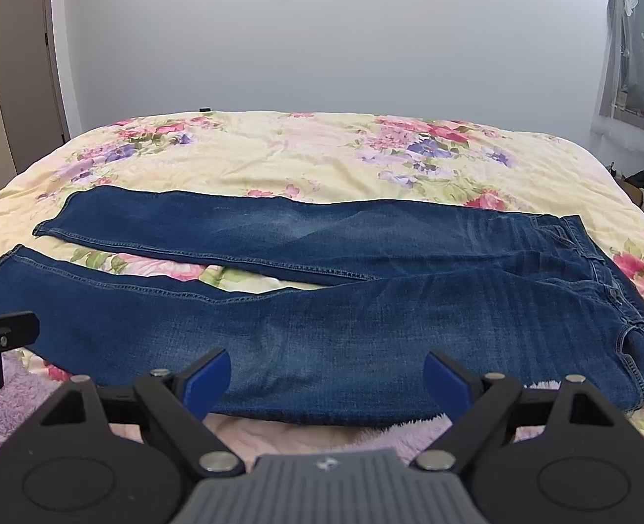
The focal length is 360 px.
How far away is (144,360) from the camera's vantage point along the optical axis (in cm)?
36.0

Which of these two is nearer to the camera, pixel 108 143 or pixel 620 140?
pixel 108 143

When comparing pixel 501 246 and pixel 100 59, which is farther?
pixel 100 59

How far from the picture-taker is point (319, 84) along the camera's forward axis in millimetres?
2085

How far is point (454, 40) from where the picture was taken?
5.746ft

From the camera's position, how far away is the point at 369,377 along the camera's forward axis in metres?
0.36

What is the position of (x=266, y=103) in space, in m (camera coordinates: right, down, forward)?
(-0.358, -1.022, 2.223)

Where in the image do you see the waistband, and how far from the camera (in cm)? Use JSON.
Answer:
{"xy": [628, 315], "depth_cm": 37.2}

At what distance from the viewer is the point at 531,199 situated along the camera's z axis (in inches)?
25.74

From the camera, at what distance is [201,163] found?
0.80m

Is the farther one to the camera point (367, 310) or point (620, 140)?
point (620, 140)

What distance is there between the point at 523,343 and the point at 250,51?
2.29 metres

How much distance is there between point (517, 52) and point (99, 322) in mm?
2312

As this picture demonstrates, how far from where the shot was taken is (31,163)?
213.2 centimetres

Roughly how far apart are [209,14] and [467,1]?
158.4 cm

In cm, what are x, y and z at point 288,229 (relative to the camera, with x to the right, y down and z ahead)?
(-5.3, -5.1, 57.7)

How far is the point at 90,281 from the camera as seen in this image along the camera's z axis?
44.8cm

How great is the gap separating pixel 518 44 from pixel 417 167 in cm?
168.7
